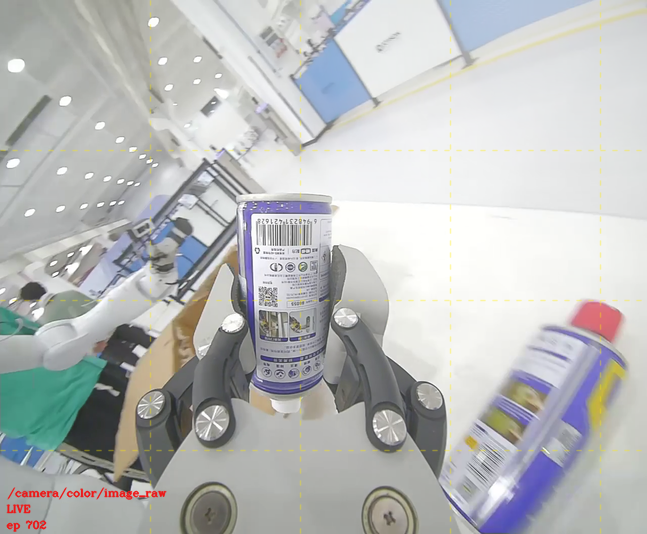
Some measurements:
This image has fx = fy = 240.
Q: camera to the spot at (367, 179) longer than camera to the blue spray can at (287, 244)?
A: Yes.
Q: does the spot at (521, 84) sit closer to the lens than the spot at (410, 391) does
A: No.
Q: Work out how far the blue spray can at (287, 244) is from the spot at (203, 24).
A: 4.75 m.
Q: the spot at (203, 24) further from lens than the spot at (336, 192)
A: Yes.
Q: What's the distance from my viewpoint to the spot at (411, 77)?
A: 2.76 m.
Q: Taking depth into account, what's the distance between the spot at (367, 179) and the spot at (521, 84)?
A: 1.27 m.
